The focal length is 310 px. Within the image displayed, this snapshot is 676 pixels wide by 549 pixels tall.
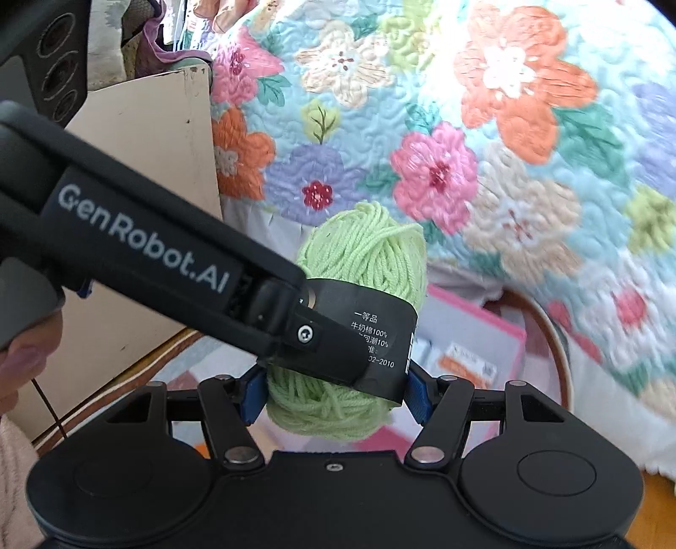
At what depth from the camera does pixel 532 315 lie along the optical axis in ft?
1.197

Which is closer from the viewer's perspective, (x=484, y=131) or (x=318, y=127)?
(x=484, y=131)

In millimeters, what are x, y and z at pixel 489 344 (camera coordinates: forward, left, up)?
(382, -208, -70)

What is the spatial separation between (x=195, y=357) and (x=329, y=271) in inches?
15.29

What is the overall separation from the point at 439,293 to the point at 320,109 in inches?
11.87

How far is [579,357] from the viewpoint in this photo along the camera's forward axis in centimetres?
29.0

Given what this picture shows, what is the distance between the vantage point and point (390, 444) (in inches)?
10.79

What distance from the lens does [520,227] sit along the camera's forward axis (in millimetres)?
295

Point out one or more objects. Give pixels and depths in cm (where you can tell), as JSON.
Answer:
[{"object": "green yarn ball", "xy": [363, 249], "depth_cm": 12.5}, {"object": "pink box", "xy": [478, 321], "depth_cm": 37.8}, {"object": "floral quilt", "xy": [507, 148], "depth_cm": 25.7}, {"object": "beige board", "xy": [140, 169]}, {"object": "rug", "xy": [178, 372], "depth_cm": 41.0}]

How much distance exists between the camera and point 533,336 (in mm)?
369

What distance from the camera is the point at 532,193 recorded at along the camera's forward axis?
259 mm

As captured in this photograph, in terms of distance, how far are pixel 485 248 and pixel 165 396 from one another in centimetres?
37.9

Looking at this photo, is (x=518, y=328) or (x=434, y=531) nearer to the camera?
(x=434, y=531)

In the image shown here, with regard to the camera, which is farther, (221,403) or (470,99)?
(470,99)

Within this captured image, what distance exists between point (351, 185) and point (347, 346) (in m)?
0.389

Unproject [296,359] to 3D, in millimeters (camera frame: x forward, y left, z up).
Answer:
(91, 11, -20)

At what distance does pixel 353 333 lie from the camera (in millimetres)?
100

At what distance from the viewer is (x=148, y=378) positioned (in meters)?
0.395
